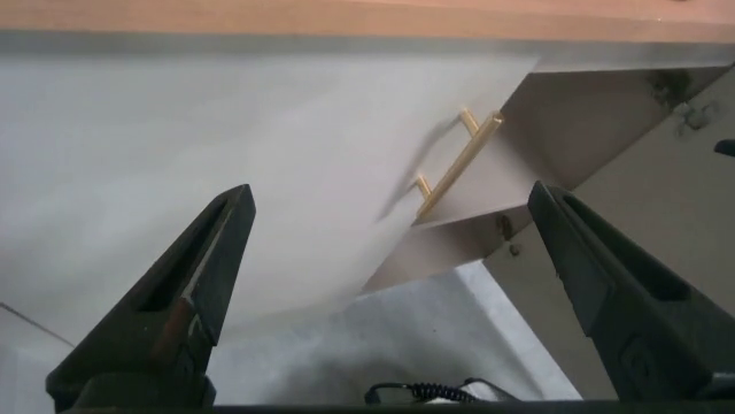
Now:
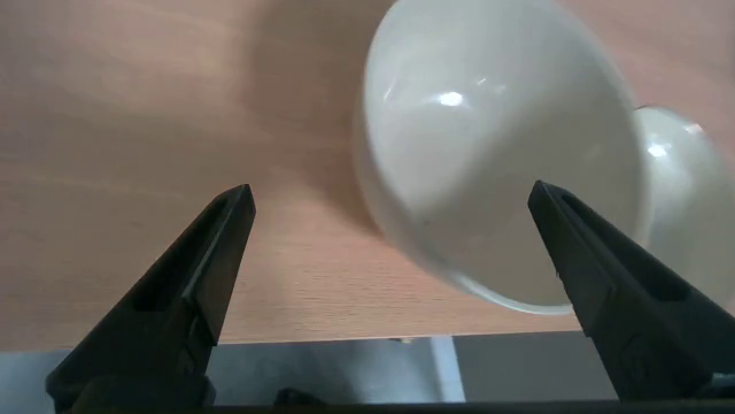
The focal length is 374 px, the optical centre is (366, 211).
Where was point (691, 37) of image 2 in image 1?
out of view
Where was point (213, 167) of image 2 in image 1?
out of view
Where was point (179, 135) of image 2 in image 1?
out of view
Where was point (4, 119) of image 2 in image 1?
out of view
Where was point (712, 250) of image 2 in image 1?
out of view
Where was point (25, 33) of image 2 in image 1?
out of view
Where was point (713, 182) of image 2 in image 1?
out of view
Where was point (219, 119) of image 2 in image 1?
out of view
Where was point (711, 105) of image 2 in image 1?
out of view
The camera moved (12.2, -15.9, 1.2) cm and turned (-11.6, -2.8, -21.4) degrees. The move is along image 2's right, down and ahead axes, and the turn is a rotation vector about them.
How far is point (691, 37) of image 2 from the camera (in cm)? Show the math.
Same point in image 1: out of view, so can't triangulate
Estimated depth ≈ 30.8 cm
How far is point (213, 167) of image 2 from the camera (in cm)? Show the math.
Same point in image 1: out of view, so can't triangulate
Estimated depth ≈ 13.0 cm
